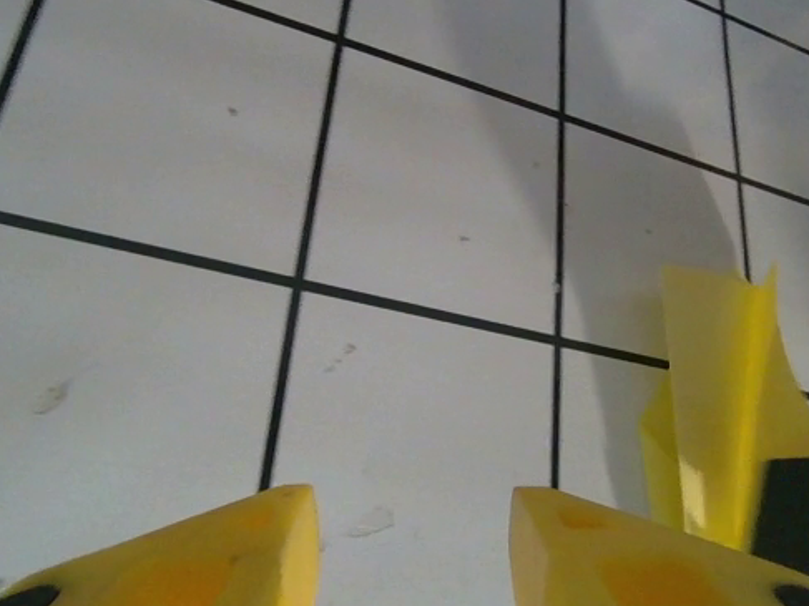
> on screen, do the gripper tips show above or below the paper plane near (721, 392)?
Below
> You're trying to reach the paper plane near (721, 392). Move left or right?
Right
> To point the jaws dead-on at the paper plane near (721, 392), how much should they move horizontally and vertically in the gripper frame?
Right 12.4 centimetres, down 8.2 centimetres
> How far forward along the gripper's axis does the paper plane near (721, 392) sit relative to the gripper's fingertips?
Roughly 14.3 centimetres
